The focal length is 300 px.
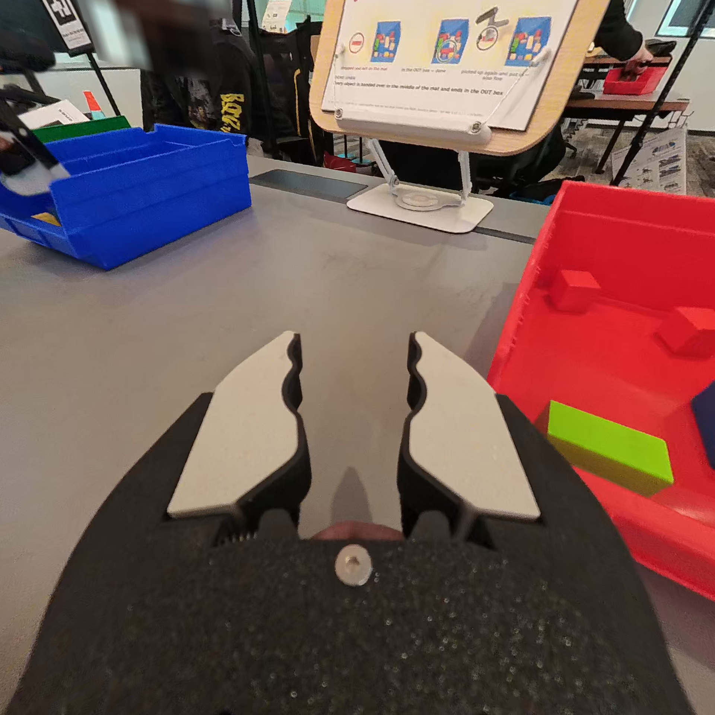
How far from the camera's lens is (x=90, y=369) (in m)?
0.26

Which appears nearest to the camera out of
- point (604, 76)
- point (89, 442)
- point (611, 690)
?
point (611, 690)

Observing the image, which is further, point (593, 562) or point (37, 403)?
point (37, 403)

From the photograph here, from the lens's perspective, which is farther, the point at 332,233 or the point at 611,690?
the point at 332,233

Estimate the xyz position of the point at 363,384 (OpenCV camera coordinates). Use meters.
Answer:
(0.005, 0.022, 0.247)

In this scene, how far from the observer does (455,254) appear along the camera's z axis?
1.331ft

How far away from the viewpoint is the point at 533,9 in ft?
1.04

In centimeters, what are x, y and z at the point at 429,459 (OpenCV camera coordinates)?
(1.7, 2.4, 7.1)

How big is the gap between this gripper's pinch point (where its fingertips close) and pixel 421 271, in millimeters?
264

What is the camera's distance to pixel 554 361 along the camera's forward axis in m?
0.26

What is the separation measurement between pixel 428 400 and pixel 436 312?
0.24 meters

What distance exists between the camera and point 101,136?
470 millimetres

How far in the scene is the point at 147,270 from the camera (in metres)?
0.38

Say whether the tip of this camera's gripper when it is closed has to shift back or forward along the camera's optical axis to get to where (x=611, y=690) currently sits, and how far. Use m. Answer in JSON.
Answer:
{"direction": "back", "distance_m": 0.105}

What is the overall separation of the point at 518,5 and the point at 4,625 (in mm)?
633

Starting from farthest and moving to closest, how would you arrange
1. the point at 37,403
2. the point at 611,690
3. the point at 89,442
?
the point at 37,403
the point at 89,442
the point at 611,690

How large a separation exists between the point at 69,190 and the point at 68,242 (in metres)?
0.05

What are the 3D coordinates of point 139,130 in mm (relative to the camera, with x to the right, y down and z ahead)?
(-371, -386, 511)

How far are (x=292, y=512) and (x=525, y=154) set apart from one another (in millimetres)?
1781

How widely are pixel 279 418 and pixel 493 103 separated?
43.9 centimetres

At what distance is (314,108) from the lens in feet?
1.47

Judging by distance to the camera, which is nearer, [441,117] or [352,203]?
[441,117]

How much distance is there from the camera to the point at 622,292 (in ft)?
1.03

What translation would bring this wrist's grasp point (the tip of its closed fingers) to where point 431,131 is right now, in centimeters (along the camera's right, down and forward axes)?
(9.2, -26.8, 22.5)

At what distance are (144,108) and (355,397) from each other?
8.235 ft

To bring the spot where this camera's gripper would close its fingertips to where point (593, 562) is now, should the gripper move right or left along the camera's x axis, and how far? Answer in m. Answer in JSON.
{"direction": "right", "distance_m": 0.043}

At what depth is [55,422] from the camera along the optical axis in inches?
8.68
